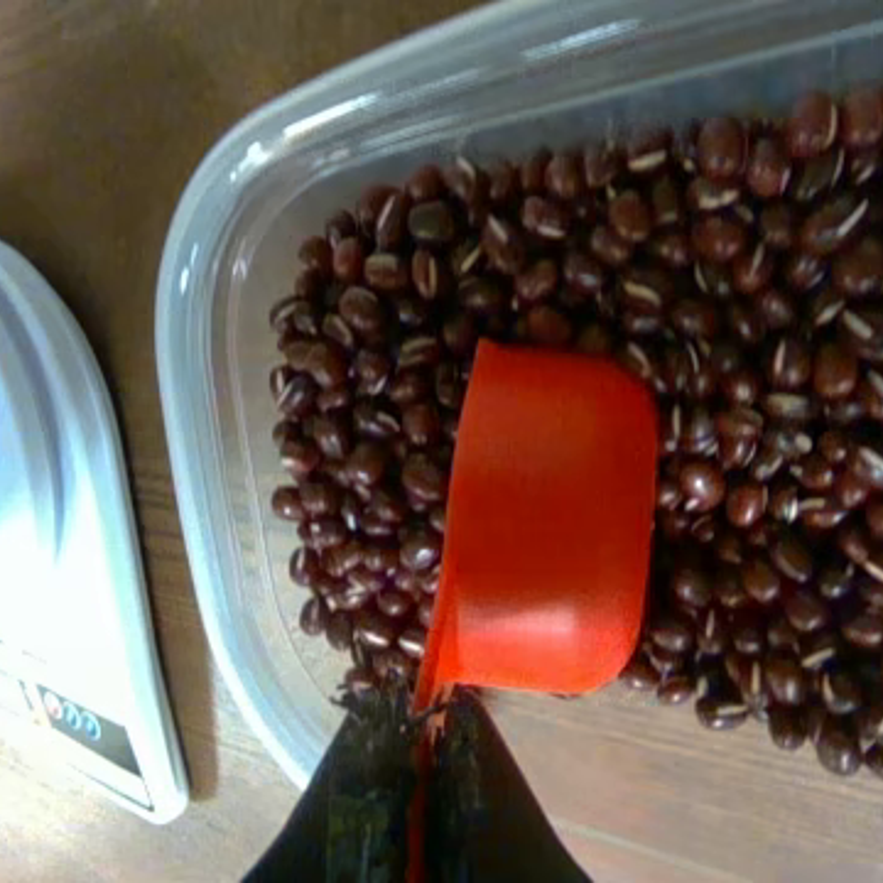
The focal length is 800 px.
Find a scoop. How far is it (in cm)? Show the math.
Pixel: (533, 626)
Endpoints: (523, 687), (576, 357)
Size in pixels = sqrt((576 - 523)^2 + (687 - 357)^2) = 334 px
Actual size: about 4.7 cm
Distance from the camera = focal length * actual size / size in pixels = 800 * 4.7 / 334 = 11.3 cm
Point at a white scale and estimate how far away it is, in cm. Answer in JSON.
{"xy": [38, 597], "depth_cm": 28.6}
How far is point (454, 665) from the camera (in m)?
0.105
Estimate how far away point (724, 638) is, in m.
0.124
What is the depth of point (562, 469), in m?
0.107
